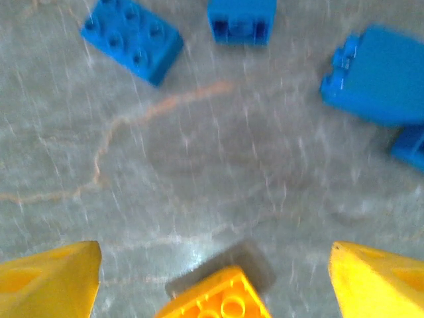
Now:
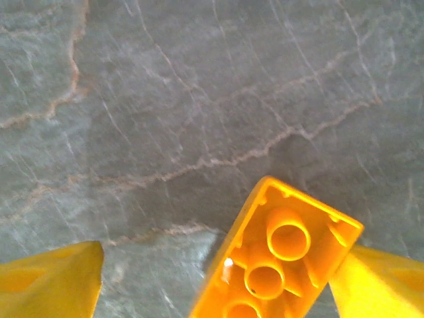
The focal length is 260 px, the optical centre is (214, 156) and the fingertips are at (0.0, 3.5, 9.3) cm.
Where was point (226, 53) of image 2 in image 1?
[191, 177]
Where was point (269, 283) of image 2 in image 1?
out of view
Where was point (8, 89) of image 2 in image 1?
[51, 175]
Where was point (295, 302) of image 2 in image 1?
out of view
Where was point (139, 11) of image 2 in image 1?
[141, 141]
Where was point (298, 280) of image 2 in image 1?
out of view
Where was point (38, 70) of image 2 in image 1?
[73, 166]
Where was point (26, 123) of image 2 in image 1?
[59, 198]
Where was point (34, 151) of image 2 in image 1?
[61, 217]
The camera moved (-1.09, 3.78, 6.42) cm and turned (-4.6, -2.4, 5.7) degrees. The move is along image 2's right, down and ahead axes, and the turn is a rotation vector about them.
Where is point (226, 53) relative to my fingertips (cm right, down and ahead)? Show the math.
In image 1: (191, 177)
Lens distortion: small
With the camera's turn undone = (191, 177) rotated by (4.6, 2.4, -5.7) degrees = (203, 158)
Shift in y = 158 − 53 = 105 px
Pixels from centre = 158 − 156 = 2 px
Depth = (focal length × move down − pixels from centre × move ahead) / shift = (260 × 3.78 − 2 × 6.42) / 105 = (982.8 − 12.84) / 105 = 969.96 / 105 = 9.2 cm
Right of the camera = (x − centre x) × depth / focal length = (226 − 214) × 9.2 / 260 = 0.4 cm
Down from the camera = (y − centre y) × depth / focal length = (53 − 156) × 9.2 / 260 = -3.6 cm
From the fingertips = (right, down, depth) − fingertips = (0.4, -3.6, 9.2) − (0.0, 3.5, 9.3) = (0.4, -7.1, -0.1) cm
Between the fingers? no
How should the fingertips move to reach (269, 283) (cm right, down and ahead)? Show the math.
In image 1: out of view, so can't triangulate
Estimated depth ≈ 8.5 cm
Right of the camera = (x − centre x) × depth / focal length = (269 − 214) × 8.5 / 260 = 1.8 cm
Down from the camera = (y − centre y) × depth / focal length = (283 − 156) × 8.5 / 260 = 4.2 cm
From the fingertips = (right, down, depth) − fingertips = (1.8, 4.2, 8.5) − (0.0, 3.5, 9.3) = (1.8, 0.7, -0.8) cm
Between the fingers? yes
